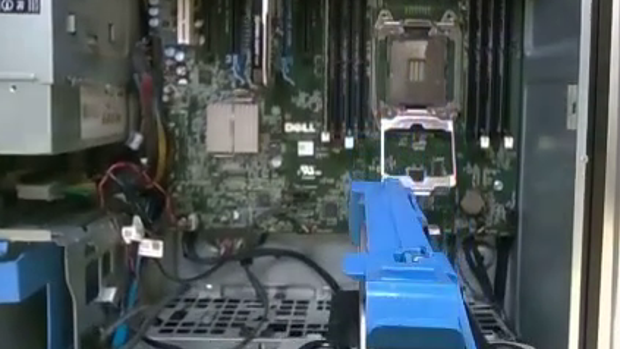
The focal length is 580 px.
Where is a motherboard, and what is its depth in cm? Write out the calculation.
Pixel: (337, 37)
Edge pixels: (159, 56), (518, 56)
Apparent size = 518 - 159 = 359 px
Real size ≈ 31.2 cm
Depth = focal length * real size / apparent size = 580 * 31.2 / 359 = 50.4 cm
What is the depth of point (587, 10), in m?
0.357
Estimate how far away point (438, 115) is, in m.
0.508
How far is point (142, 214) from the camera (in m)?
0.466
